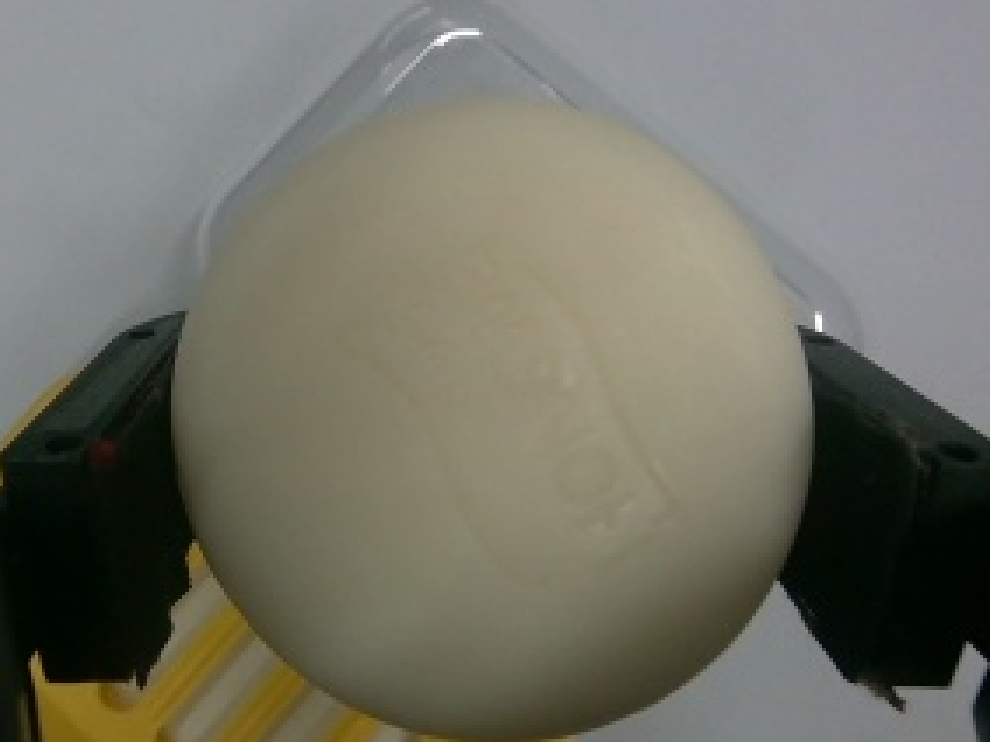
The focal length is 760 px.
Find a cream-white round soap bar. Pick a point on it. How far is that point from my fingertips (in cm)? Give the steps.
Where the fingertips would meet: at (463, 390), depth: about 11.4 cm
Cream-white round soap bar: at (495, 397), depth: about 7.0 cm
Forward = object depth - fingertip depth = 7.0 - 11.4 = -4.4 cm
Right of the fingertips: about -0.1 cm
Down from the fingertips: about -0.2 cm
Straight-line distance = sqrt(forward^2 + right^2 + down^2) = sqrt((-4.4)^2 + (-0.1)^2 + (-0.2)^2) = 4.4 cm
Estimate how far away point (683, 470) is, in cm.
7.0
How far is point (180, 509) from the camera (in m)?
0.083
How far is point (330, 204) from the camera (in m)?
0.077
